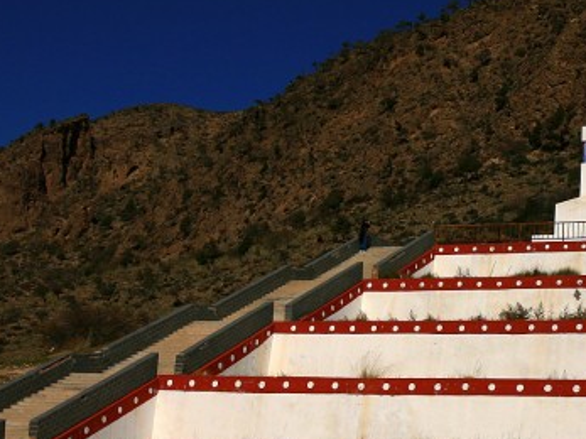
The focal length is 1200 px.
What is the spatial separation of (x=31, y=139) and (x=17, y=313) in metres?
39.8

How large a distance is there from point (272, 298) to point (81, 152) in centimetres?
5644

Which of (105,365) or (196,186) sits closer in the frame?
(105,365)

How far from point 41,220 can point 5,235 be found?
2.34 m

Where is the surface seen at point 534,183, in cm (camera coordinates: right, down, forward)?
(950, -143, 4674)

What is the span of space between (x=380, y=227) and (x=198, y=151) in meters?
30.9

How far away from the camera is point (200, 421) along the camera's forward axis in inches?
766

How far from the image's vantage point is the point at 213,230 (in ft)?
197

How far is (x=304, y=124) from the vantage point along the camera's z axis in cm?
6556

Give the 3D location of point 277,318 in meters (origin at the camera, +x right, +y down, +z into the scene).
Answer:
(-0.30, 1.96, 23.66)

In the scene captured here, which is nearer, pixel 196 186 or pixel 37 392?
pixel 37 392

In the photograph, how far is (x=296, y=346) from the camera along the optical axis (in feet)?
74.3

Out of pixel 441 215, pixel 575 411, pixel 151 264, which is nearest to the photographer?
pixel 575 411

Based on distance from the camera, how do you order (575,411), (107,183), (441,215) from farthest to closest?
(107,183), (441,215), (575,411)

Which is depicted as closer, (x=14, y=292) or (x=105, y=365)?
(x=105, y=365)

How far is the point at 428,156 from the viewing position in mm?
56847

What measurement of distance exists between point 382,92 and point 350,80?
154 inches

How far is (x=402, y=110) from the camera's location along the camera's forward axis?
61.5 meters

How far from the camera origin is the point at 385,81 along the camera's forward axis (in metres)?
64.7

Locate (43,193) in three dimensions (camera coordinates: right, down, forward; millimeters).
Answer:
(-16020, -1651, 78059)

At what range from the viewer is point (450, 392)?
17304 mm

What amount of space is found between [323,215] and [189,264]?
837 cm

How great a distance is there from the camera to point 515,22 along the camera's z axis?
208 ft
